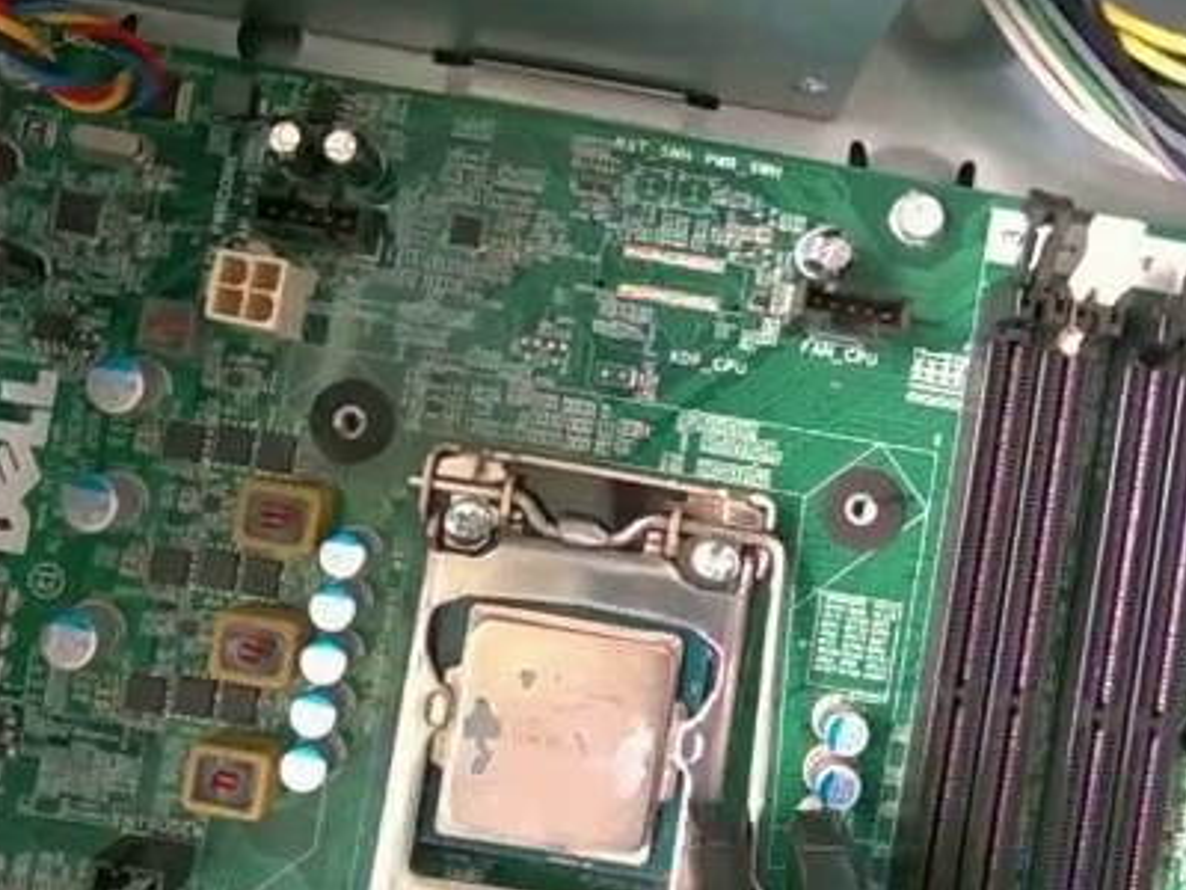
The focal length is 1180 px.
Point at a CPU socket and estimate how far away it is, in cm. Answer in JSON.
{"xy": [591, 600], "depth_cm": 16.3}
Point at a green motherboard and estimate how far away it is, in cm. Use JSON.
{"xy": [552, 289], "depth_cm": 17.0}
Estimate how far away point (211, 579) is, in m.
0.165
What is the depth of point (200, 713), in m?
0.164
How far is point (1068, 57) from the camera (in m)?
0.163
